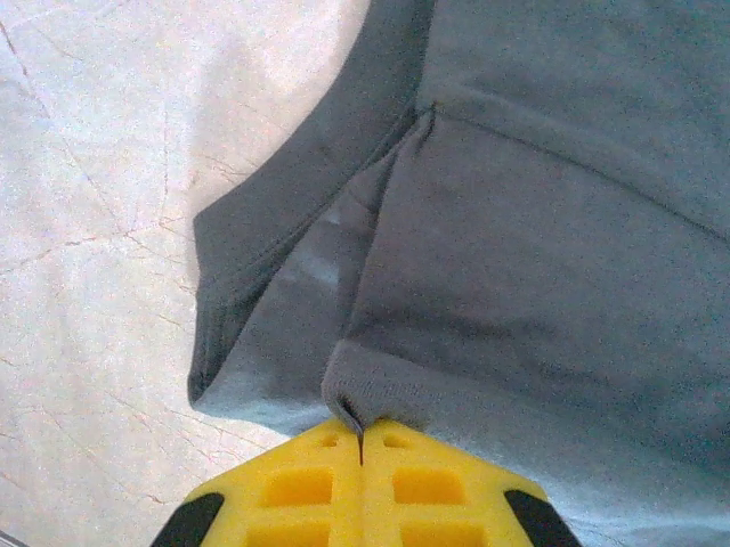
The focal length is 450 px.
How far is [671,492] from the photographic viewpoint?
130 mm

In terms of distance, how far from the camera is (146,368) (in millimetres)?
173

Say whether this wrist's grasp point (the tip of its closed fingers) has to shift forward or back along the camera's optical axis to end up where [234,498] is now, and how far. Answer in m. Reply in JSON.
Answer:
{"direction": "back", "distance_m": 0.031}

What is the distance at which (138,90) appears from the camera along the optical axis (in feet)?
0.494

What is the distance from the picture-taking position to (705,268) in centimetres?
14.5

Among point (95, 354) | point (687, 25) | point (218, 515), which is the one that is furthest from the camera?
point (95, 354)

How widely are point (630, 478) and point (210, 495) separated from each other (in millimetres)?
122

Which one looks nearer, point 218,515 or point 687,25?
point 218,515

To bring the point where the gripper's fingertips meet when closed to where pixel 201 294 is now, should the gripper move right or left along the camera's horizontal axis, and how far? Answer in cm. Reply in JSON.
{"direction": "left", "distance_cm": 5.6}

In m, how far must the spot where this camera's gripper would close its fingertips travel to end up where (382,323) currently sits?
0.056

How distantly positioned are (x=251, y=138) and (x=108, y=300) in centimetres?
8.2

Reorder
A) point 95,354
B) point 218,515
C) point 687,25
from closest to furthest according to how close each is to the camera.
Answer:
point 218,515 → point 687,25 → point 95,354

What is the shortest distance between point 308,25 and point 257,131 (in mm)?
38

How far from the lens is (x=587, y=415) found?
14.6 centimetres

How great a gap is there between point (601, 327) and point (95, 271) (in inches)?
7.10

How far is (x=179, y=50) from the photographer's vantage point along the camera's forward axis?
14.7 centimetres

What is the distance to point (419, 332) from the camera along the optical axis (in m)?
0.145

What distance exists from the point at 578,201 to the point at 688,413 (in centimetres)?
8.1

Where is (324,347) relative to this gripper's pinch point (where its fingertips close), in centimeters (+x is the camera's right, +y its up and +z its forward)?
(-1.2, 1.2, 5.3)

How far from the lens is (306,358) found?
14.5 cm

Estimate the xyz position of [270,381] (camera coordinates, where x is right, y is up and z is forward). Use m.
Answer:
(-0.028, -0.034, 0.145)

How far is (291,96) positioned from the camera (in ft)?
0.491

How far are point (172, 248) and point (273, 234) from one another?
40 millimetres

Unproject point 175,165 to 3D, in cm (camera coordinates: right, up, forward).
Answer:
(-6.4, 3.8, 15.6)

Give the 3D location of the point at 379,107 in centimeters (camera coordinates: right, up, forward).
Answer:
(0.7, 5.5, 14.6)

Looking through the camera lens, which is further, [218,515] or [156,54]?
[156,54]

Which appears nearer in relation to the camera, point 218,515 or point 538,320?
point 218,515
